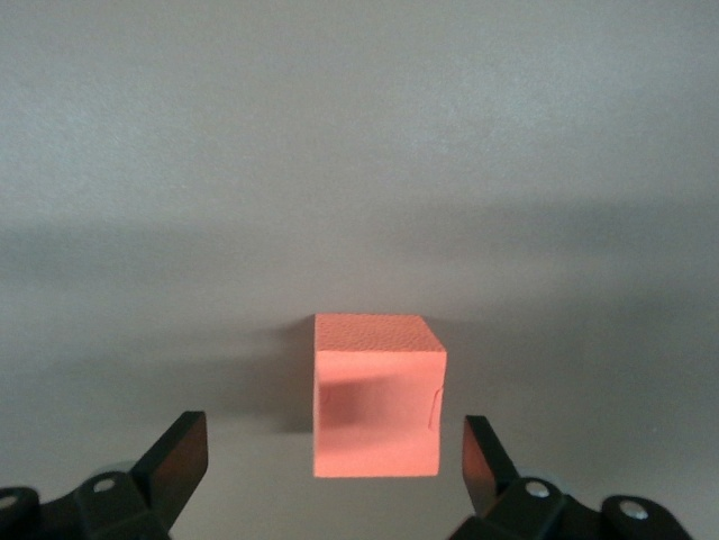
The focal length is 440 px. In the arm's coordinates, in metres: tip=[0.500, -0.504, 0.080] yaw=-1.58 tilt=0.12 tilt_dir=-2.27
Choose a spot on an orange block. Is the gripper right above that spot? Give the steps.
Orange block: at (376, 394)
Going straight down, the gripper lands at: (333, 409)
Error right in the picture ≈ 0.019 m
Error up in the picture ≈ 0.005 m
Picture right, in the arm's axes = (cos(yaw), sin(yaw)) = (cos(-1.58), sin(-1.58)) = (-0.009, -1.000)
Picture up, in the arm's axes = (-sin(yaw), cos(yaw)) = (1.000, -0.009)
Move = error right · picture right + error up · picture up = 0.019 · (-0.009, -1.000) + 0.005 · (1.000, -0.009) = (0.005, -0.019) m
Goal = tip + move = (0.500, -0.504) + (0.005, -0.019) = (0.505, -0.523) m
Distance to move = √(0.005² + (-0.019)²) = 0.01965 m
Lined up (within 0.02 m)? 0.01965 < 0.02, so yes
